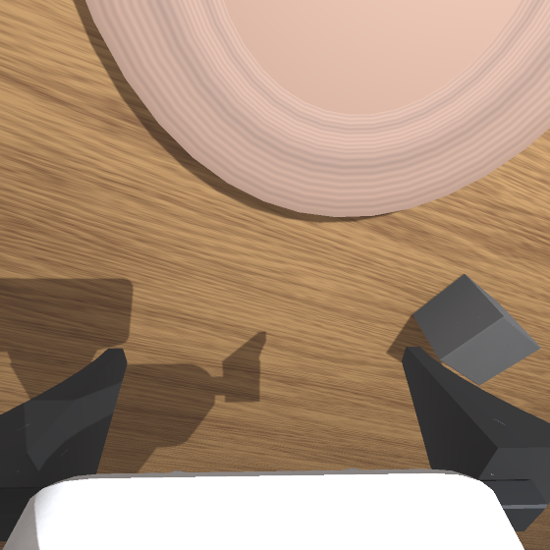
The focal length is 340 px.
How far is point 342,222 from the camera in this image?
8.36 inches

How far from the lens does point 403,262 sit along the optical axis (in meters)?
0.233

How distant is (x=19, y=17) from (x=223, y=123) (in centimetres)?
9.6

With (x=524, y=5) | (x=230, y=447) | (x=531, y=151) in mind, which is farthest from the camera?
(x=230, y=447)

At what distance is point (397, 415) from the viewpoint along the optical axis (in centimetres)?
33.9

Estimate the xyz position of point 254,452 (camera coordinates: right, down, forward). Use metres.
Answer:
(-0.022, 0.192, 0.363)

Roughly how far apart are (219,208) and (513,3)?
170 millimetres

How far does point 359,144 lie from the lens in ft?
0.582

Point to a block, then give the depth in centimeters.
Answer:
(473, 331), 21.3 centimeters

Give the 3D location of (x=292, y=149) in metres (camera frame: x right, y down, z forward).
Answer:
(0.009, -0.065, 0.175)

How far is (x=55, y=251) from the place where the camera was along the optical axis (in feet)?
0.697

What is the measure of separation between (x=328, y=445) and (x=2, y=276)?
13.07 inches

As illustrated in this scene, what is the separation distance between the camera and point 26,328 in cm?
24.7

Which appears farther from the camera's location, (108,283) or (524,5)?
(108,283)

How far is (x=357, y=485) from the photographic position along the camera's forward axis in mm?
59

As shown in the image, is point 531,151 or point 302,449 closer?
point 531,151

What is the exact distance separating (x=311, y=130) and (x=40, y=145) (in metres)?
0.142

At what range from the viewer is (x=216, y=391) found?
30.1 centimetres
